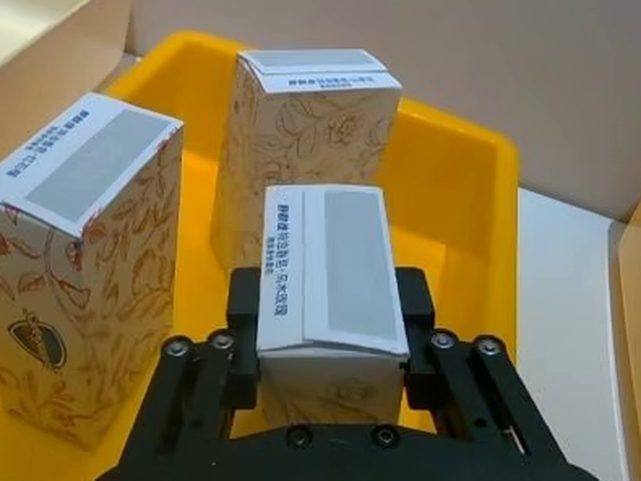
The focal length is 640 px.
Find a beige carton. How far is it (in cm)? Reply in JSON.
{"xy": [72, 221], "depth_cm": 15.9}
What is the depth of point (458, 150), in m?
0.308
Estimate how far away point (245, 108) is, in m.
0.249
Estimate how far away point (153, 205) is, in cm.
20.1
